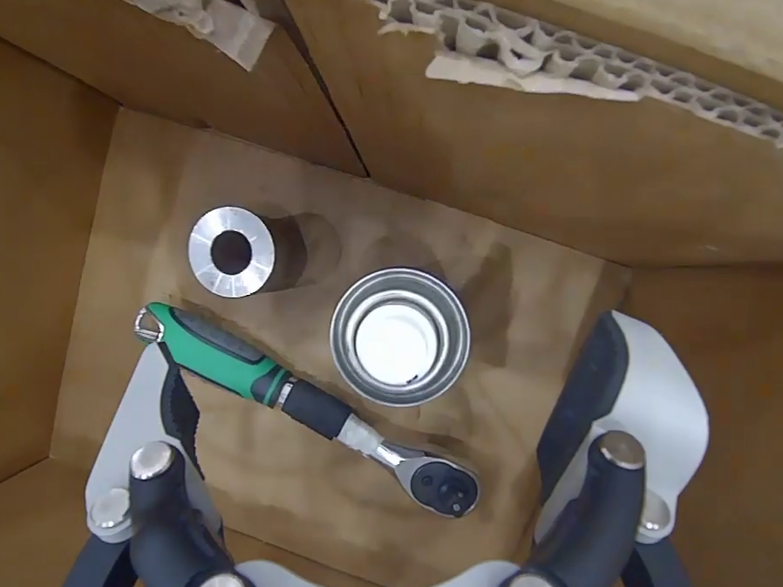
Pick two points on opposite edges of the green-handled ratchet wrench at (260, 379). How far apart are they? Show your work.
Actual size ≈ 20.3 cm
Opposite edges: (140, 310), (475, 504)
Size in the image = √((475 - 140)² + (504 - 310)²) = 387 px
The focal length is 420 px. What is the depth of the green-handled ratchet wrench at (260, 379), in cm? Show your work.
Depth = focal length × actual size / size in the image = 420 × 20.3 / 387 = 22.0 cm
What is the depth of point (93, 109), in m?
0.215
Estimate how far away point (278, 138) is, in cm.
19.5
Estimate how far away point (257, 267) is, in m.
0.181
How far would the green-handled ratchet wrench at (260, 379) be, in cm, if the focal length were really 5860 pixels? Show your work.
Depth = focal length × actual size / size in the image = 5860 × 20.3 / 387 = 307.4 cm
